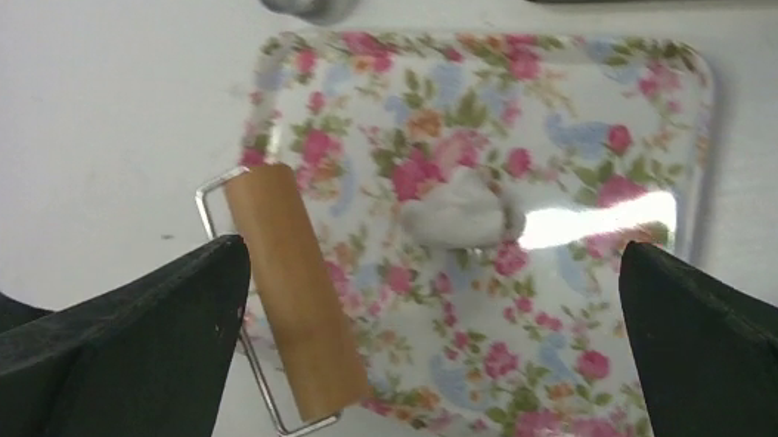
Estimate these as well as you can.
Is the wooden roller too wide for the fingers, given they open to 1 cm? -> yes
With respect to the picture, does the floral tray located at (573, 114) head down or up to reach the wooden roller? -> down
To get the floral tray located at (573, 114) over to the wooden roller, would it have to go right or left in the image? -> left
